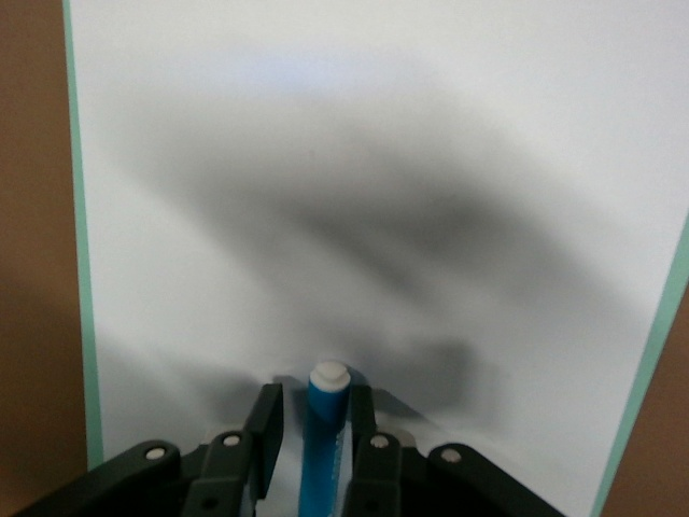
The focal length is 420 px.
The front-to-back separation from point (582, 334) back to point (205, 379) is 24 millimeters.
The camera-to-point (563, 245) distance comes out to 140 millimeters.
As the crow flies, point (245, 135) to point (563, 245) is 115 millimeters.
